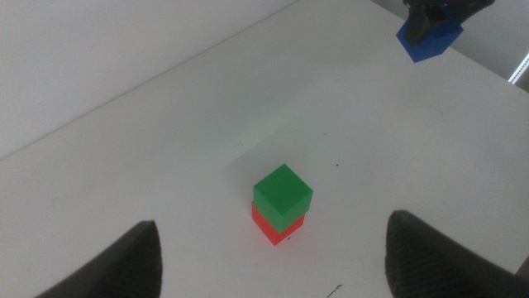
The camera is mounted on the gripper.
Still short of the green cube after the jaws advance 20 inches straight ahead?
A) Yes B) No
B) No
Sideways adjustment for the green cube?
right by 0.7 inches
